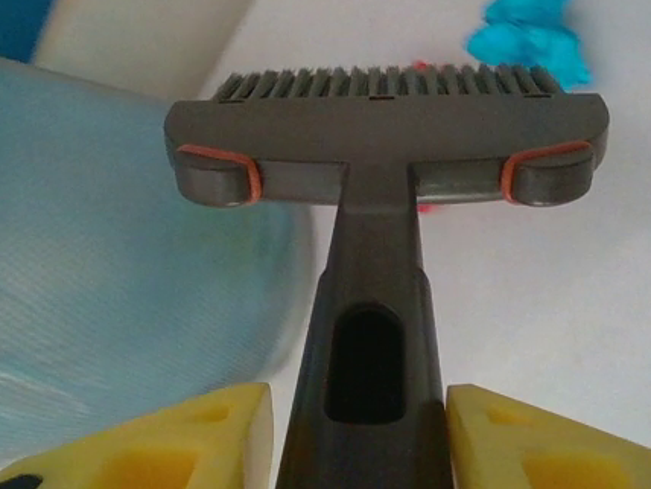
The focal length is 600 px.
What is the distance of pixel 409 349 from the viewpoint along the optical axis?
0.098 m

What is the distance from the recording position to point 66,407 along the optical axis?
29.9 centimetres

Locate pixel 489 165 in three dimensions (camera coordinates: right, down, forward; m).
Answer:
(0.046, -0.022, 0.164)

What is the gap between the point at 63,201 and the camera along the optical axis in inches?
10.88

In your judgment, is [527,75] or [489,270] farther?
[489,270]

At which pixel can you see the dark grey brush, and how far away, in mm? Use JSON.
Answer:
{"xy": [384, 139], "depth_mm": 173}

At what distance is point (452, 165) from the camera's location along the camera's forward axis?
0.165m

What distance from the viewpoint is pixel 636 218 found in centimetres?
26.1

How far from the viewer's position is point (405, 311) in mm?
106

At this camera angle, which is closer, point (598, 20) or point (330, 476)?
point (330, 476)

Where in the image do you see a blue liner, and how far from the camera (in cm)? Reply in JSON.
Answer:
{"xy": [49, 291], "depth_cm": 26.9}

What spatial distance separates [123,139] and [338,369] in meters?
0.258

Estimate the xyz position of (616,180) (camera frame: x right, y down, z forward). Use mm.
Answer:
(134, -29, 267)

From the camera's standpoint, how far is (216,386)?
383 mm

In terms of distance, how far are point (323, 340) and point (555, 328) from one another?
0.218 metres

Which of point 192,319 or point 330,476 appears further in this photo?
point 192,319

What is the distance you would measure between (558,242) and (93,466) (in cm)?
25.9

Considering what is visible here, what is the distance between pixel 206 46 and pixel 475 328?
1.074 feet

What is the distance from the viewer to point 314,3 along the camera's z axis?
1.342ft
